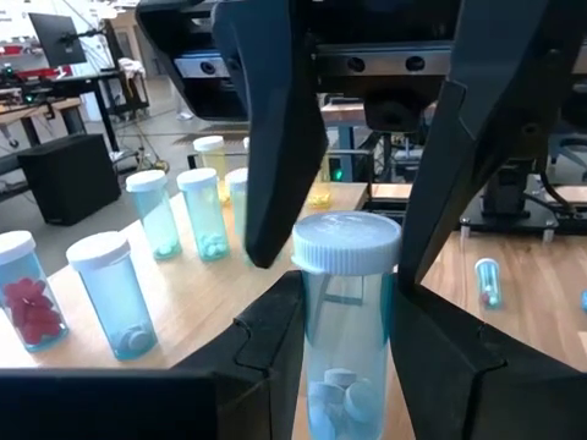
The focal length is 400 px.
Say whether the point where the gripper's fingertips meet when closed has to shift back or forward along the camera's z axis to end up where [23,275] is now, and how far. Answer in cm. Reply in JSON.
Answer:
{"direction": "forward", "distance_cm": 9.6}

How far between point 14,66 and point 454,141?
4644mm

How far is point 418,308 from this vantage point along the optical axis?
3.16 inches

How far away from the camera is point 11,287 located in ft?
0.665

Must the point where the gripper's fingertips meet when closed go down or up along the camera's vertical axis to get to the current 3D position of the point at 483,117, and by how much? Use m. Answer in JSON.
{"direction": "up", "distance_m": 0.045}

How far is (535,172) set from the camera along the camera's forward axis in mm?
522

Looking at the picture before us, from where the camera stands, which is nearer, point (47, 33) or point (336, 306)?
point (336, 306)

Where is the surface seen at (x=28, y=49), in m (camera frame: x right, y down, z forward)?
(-2.485, -1.606, 3.850)

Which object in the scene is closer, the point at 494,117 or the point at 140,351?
the point at 494,117

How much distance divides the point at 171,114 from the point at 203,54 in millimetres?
5898

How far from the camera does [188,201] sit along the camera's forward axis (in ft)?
0.879

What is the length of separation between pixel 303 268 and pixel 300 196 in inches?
1.41

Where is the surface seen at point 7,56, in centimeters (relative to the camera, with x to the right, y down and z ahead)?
(-257.2, -147.5, 370.5)

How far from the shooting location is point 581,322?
1.219ft

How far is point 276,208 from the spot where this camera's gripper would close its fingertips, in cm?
3.2

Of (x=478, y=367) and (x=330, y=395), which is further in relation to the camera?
(x=330, y=395)

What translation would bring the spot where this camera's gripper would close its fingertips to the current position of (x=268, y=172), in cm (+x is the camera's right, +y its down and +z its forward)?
(-2.3, -3.3, 0.4)

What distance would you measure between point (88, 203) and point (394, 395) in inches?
127.73

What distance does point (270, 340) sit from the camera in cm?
6.7

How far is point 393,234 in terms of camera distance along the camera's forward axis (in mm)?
98

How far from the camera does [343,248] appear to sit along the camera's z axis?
9.0cm

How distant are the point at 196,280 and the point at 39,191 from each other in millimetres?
3211

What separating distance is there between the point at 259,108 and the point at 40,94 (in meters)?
4.070

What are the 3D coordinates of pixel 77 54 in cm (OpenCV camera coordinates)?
(-195.8, -150.9, 370.2)

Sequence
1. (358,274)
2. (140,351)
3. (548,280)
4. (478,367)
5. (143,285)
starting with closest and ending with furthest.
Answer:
(478,367) → (358,274) → (140,351) → (143,285) → (548,280)

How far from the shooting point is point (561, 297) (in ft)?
1.339

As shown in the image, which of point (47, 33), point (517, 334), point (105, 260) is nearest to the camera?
point (105, 260)
